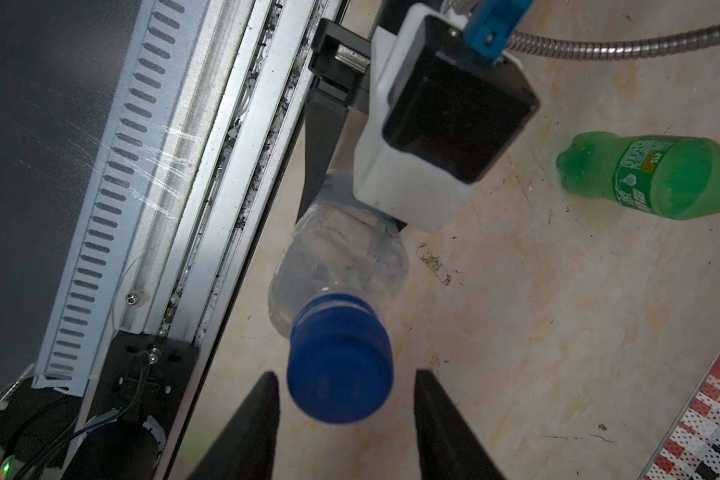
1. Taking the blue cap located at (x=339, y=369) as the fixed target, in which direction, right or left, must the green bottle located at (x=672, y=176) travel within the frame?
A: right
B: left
B
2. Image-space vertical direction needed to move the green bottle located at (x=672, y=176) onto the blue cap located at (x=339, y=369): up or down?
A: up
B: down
B
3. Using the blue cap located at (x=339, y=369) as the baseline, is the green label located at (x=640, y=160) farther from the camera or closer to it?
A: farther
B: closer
A
